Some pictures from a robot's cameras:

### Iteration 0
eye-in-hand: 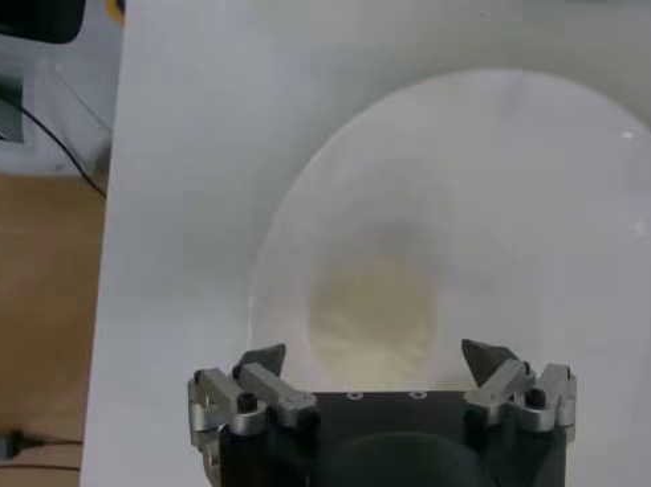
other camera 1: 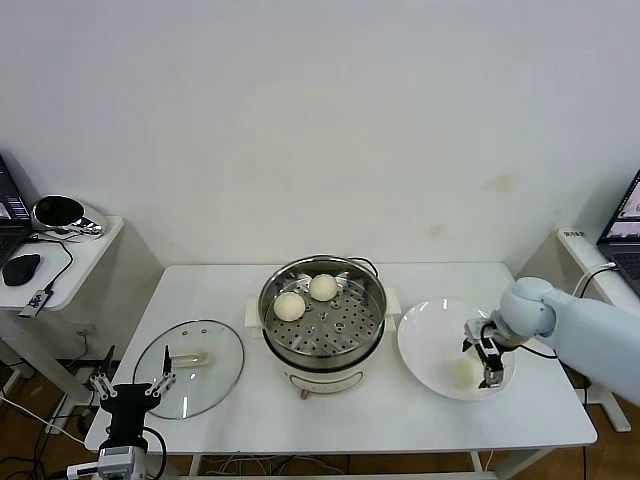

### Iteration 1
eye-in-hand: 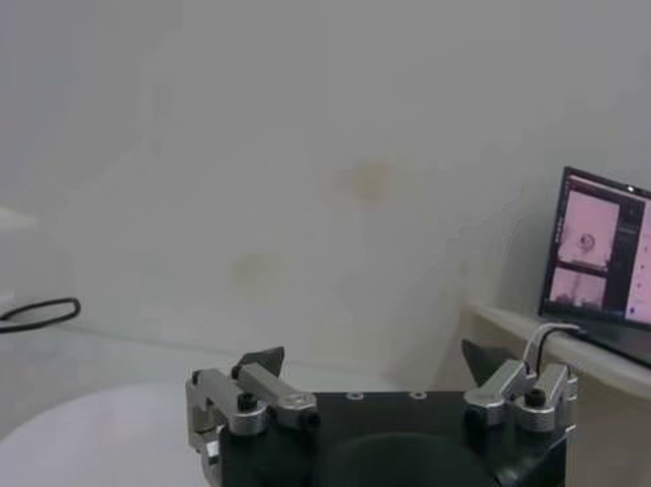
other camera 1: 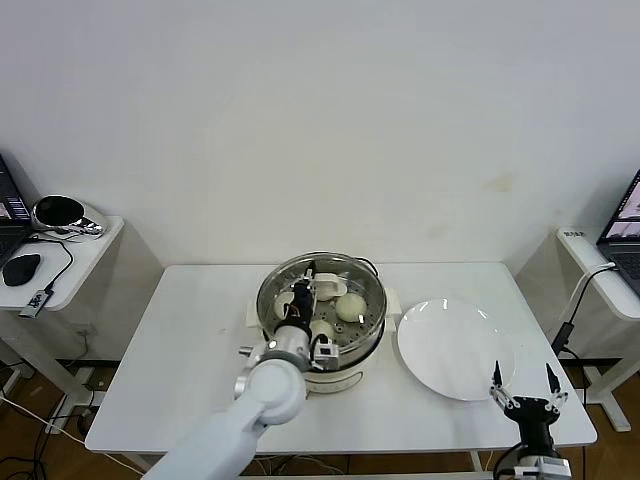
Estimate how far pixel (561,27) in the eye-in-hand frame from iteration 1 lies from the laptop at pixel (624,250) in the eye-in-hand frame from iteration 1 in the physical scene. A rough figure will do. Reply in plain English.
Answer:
Approximately 42 cm.
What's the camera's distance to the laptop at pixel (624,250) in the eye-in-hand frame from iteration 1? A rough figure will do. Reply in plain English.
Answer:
Approximately 73 cm.
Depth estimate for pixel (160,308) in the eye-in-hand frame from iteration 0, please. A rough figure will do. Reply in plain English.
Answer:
Roughly 28 cm.
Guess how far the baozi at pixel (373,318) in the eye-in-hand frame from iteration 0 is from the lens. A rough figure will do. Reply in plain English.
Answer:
Looks like 28 cm.
